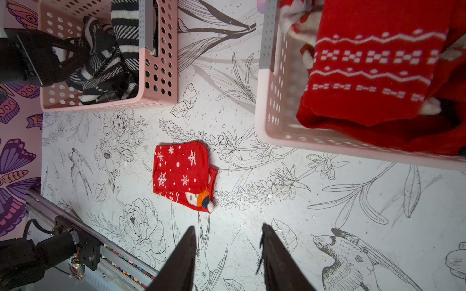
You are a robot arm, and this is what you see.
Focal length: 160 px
Along the gripper's own axes, the white basket at (288, 85) is offset from the fingertips by seventy-eight millimetres right, fifty-four millimetres up and one hundred sixty-three millimetres forward.
